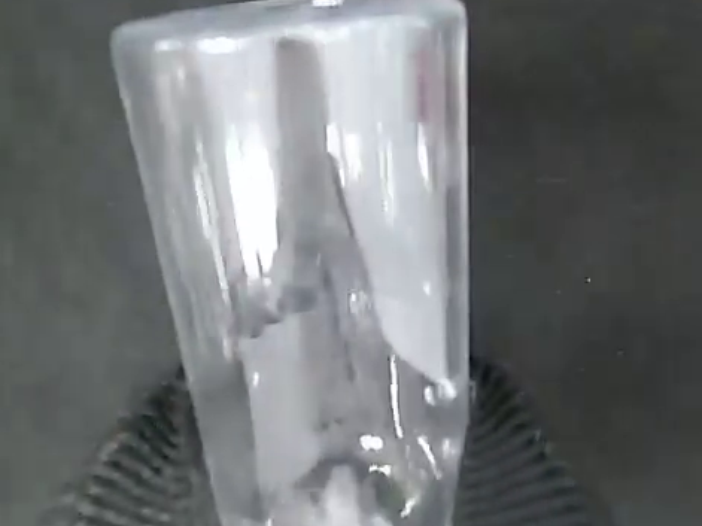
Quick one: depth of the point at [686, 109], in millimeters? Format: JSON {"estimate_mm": 148}
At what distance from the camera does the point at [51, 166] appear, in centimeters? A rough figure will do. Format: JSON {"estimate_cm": 16}
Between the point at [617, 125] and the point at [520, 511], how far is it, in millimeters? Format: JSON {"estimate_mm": 94}
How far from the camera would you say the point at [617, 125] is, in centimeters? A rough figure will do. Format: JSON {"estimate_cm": 15}
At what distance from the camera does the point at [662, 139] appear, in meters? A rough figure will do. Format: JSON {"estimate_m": 0.15}
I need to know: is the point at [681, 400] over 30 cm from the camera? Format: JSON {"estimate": false}
